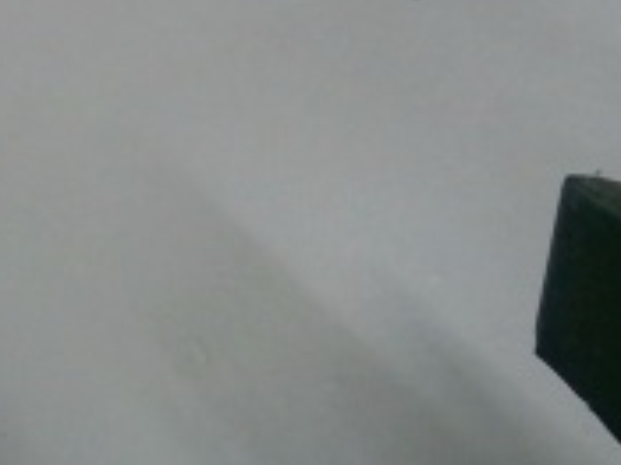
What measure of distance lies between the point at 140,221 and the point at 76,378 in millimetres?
34

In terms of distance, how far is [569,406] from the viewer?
0.130 metres

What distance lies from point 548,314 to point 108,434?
7.5 centimetres

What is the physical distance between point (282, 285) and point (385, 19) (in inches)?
2.56

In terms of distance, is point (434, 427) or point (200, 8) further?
point (200, 8)

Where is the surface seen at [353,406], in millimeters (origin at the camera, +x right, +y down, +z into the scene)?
(7, 29, 132)

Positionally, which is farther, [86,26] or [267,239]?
[86,26]

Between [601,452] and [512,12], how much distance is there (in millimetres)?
90

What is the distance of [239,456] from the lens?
0.129m

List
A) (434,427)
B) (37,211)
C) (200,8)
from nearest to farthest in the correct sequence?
(434,427), (37,211), (200,8)

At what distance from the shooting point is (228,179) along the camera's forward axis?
0.509ft

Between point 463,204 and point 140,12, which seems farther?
point 140,12

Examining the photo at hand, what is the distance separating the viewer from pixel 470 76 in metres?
0.161

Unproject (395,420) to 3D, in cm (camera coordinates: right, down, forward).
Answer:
(1.3, 3.1, 13.0)

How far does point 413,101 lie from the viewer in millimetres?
160

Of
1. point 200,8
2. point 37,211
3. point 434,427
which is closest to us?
point 434,427

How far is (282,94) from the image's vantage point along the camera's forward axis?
16.4cm

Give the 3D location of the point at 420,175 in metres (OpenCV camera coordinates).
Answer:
(0.020, -0.011, 0.152)

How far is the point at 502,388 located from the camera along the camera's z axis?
132 mm

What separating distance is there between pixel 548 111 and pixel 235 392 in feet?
0.262

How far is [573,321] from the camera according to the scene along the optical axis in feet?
0.336

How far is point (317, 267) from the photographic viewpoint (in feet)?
0.474
